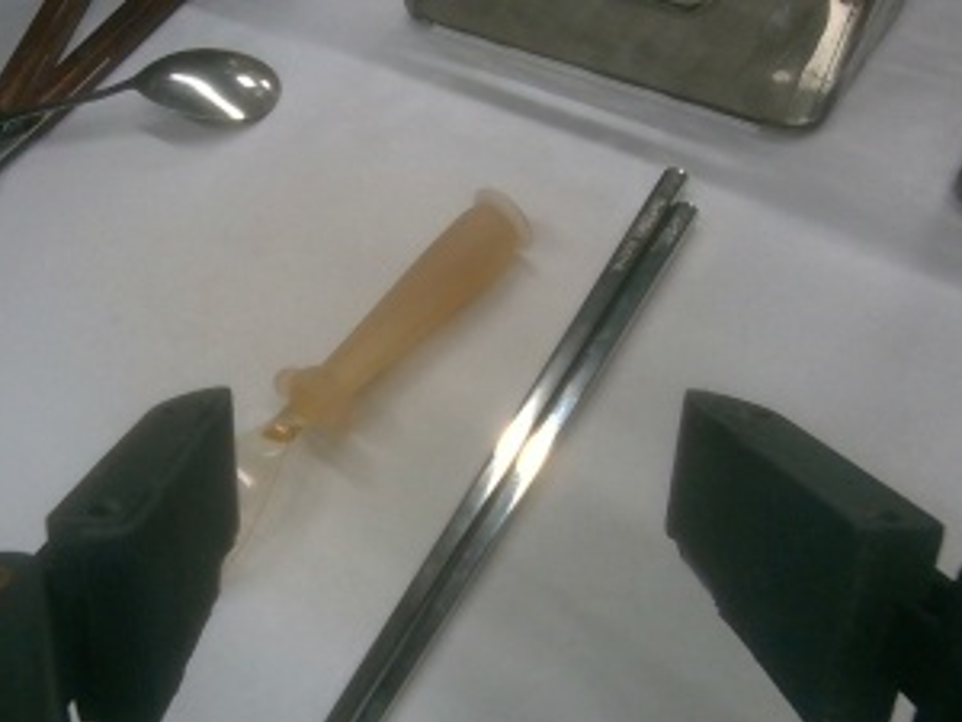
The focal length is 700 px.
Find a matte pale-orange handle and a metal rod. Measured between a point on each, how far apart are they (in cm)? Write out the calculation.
Matte pale-orange handle: pixel (469, 255), depth ≈ 18.6 cm
Metal rod: pixel (604, 312), depth ≈ 18.4 cm
Difference across the image ≈ 3.9 cm
Depth difference = 18.6 - 18.4 = 0.2 cm
Total distance = √(difference across the image² + depth difference²) = √(3.9² + 0.2²) = 3.9 cm
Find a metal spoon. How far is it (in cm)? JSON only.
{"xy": [213, 85], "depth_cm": 25.5}
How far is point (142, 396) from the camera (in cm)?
20.4
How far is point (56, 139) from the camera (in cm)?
27.2
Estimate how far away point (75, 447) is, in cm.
20.1
